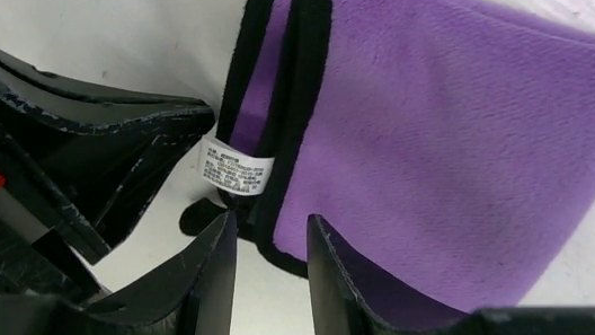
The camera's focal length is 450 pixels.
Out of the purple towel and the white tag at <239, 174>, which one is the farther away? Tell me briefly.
The white tag is deeper.
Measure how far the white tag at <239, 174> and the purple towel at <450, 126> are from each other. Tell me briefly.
They're about 8.9 centimeters apart.
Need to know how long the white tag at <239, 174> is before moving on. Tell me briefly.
Looks like 3.2 centimeters.
